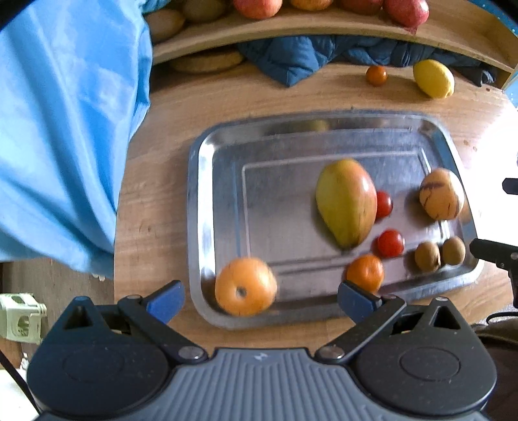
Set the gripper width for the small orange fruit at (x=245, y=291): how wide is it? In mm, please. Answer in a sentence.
The breadth of the small orange fruit at (x=245, y=291) is about 49 mm.
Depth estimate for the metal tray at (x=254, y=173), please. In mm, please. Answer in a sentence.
The metal tray at (x=254, y=173) is at a depth of 242 mm.
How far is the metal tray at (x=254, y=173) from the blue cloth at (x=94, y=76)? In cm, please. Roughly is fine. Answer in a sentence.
From the metal tray at (x=254, y=173) to the blue cloth at (x=94, y=76) it is 23 cm.
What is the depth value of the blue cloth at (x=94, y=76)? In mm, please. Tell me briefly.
The blue cloth at (x=94, y=76) sits 186 mm from the camera.
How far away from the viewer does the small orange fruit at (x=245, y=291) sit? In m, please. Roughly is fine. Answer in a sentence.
From where the picture was taken, the small orange fruit at (x=245, y=291) is about 0.18 m away.
